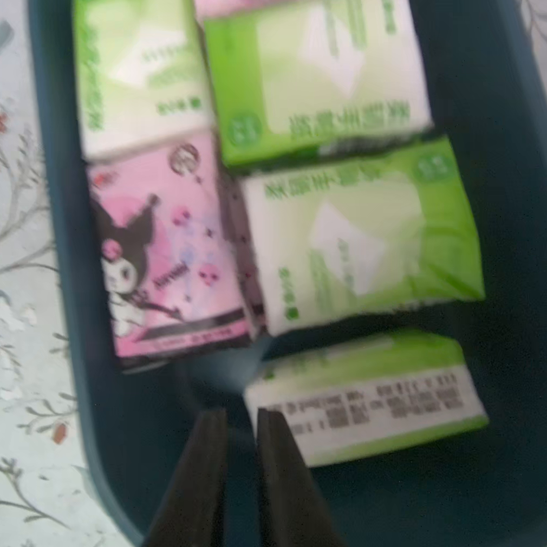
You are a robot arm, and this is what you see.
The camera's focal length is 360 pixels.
Straight-line range from the fingertips to the storage box at column 541, row 189: 109 millimetres.
